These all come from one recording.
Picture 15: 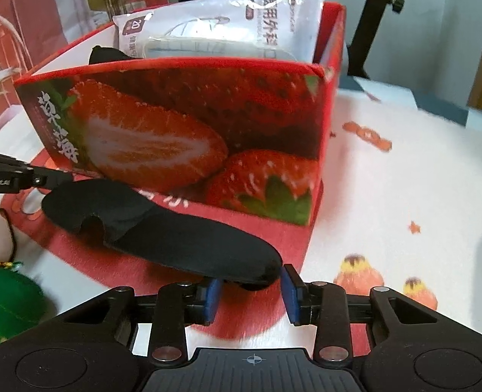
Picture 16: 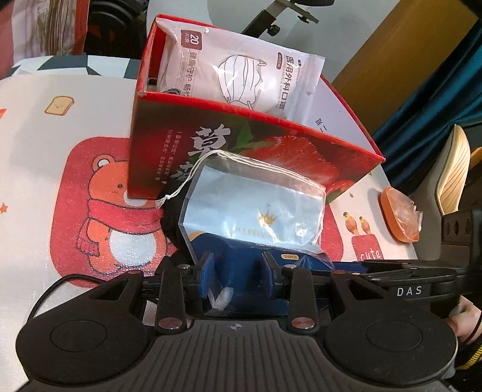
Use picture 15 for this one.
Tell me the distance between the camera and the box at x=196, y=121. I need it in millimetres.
174 mm
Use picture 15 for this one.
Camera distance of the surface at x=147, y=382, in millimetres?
48 mm
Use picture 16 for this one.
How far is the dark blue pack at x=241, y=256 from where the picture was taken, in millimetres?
144 mm
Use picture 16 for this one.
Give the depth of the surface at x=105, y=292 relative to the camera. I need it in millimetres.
73 mm
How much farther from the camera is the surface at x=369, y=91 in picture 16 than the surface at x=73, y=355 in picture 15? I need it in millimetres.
584 mm
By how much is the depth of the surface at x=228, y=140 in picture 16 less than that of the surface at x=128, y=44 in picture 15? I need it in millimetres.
131 mm
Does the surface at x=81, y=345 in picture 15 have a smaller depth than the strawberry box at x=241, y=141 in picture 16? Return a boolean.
true
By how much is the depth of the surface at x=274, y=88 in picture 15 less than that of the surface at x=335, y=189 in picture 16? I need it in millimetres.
165 mm
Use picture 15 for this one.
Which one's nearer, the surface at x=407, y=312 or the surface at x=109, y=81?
the surface at x=407, y=312
